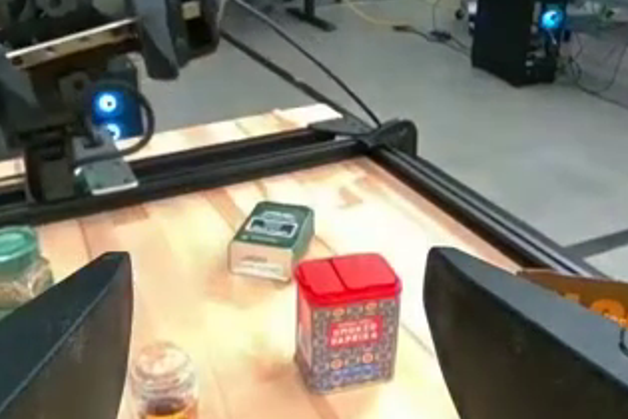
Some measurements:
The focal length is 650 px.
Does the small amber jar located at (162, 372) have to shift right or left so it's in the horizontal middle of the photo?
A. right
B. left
A. right
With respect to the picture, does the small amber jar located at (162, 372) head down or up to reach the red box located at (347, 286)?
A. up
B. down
A. up
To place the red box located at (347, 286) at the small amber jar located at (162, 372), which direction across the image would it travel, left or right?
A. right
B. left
B. left
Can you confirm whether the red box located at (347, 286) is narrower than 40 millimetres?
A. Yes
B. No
B. No
